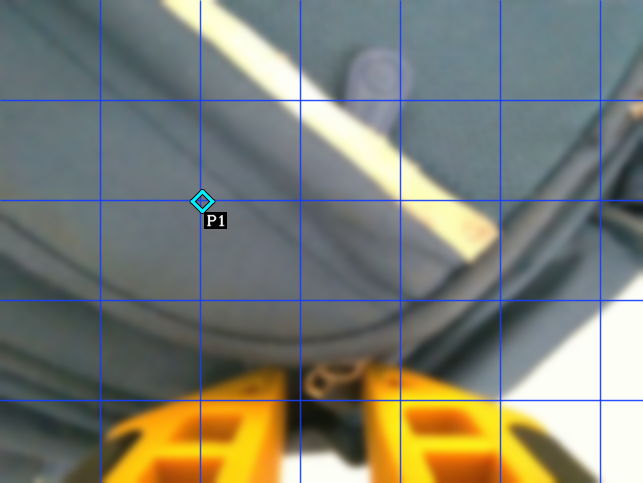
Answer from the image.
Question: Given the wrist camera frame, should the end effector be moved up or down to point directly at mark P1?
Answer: up

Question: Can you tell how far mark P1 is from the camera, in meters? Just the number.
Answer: 0.069

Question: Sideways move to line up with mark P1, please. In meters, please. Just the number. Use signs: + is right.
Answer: -0.021

